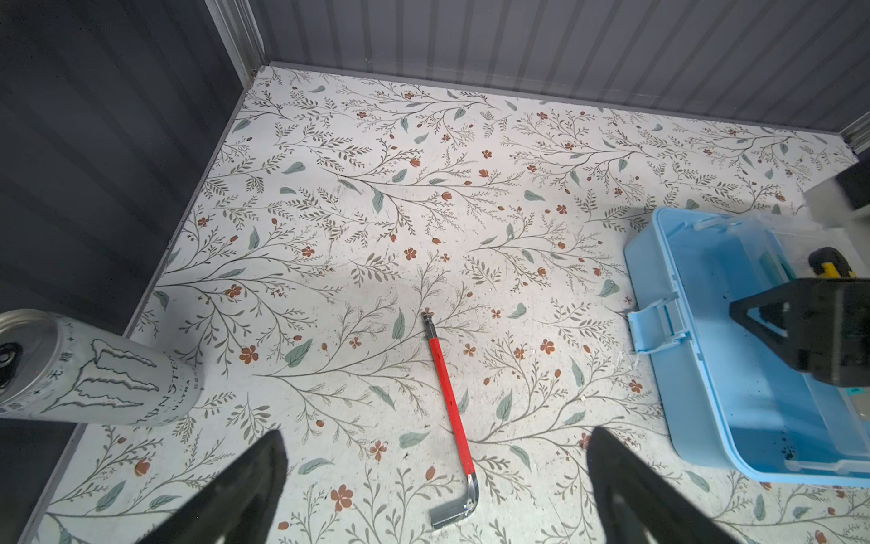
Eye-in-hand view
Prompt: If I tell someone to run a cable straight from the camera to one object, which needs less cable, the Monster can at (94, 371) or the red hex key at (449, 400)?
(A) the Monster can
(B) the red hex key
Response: A

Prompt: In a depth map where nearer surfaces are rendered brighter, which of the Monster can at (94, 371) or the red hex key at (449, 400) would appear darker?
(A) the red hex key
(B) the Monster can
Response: A

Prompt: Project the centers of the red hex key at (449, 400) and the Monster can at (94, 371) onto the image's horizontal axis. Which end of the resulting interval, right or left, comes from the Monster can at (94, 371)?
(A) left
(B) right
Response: A

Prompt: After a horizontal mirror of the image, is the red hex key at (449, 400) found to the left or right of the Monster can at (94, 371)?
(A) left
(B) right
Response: A

